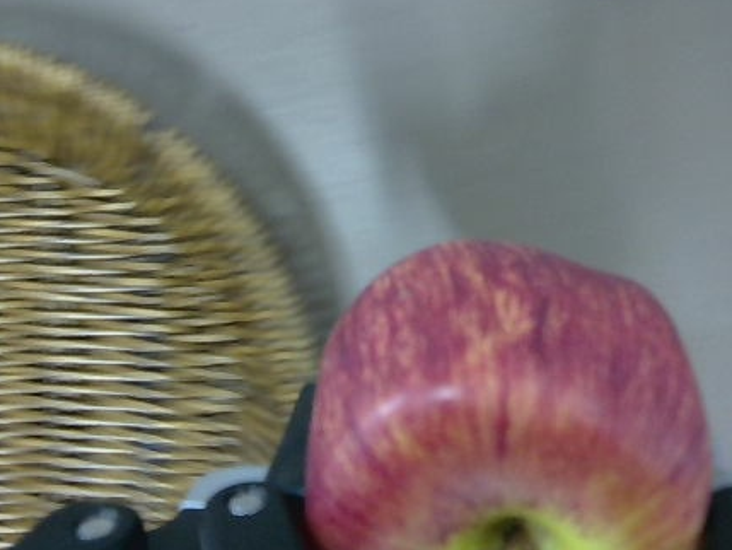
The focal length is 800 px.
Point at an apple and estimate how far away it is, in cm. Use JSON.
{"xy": [509, 431], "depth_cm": 10.0}
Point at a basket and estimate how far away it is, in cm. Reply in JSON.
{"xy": [69, 316], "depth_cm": 27.0}
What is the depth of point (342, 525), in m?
0.104
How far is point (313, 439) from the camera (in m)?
0.112
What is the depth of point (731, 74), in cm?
25.0
